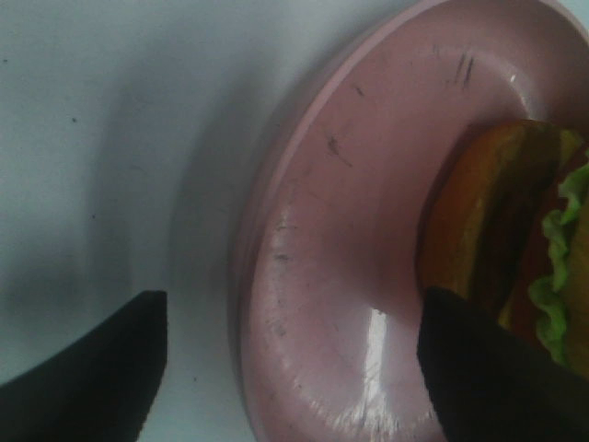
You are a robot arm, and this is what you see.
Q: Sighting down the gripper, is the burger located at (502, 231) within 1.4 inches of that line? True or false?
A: False.
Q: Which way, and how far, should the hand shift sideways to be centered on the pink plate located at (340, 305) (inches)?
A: Right by 0.6 inches.
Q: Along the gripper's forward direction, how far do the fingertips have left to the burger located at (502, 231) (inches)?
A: 1.8 inches.
